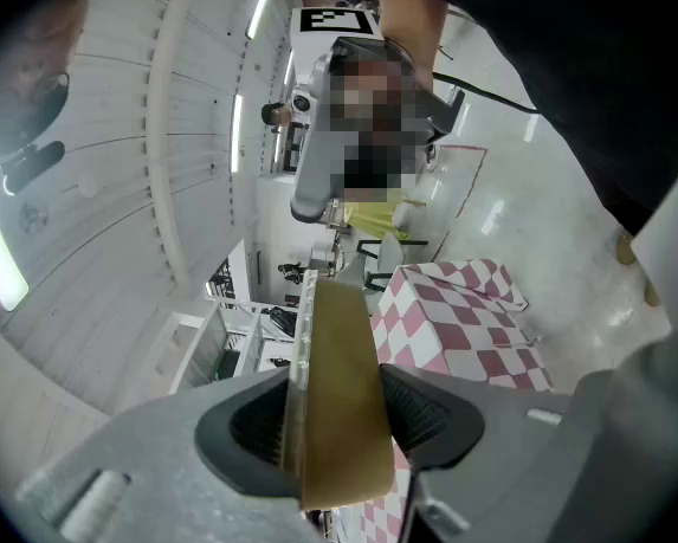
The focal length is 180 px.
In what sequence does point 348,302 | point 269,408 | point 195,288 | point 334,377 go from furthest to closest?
point 195,288 > point 348,302 > point 334,377 > point 269,408

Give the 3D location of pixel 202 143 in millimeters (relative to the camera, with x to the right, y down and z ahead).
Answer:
(-2148, -2056, 2104)

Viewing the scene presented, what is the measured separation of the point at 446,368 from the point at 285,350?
14.027ft

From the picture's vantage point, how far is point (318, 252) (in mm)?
5501

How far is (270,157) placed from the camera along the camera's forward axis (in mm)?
4730

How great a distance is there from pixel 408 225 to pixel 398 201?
450 millimetres

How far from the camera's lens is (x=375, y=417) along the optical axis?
0.074m

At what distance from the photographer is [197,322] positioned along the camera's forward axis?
1.950 metres

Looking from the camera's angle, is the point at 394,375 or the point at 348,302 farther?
the point at 348,302

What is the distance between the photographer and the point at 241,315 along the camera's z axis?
2086 millimetres

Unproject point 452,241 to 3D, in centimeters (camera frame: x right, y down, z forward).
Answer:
(95.4, -25.7, 135.3)

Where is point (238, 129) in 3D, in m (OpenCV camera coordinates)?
(-1.559, -2.233, 2.175)

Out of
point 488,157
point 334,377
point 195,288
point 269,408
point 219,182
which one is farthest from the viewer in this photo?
point 219,182

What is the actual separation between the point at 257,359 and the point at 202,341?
69.3 centimetres

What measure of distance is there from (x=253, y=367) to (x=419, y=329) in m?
1.946

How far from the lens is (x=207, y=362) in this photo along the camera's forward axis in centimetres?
144.3

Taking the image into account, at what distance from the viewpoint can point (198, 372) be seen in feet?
4.087

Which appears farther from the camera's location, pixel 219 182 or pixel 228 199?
pixel 228 199

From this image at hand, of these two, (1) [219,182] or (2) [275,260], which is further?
(2) [275,260]

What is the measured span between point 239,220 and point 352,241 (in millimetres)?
3120

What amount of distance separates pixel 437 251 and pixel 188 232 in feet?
11.560

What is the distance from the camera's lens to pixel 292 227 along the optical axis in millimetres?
5178

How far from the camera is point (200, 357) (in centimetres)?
131.1
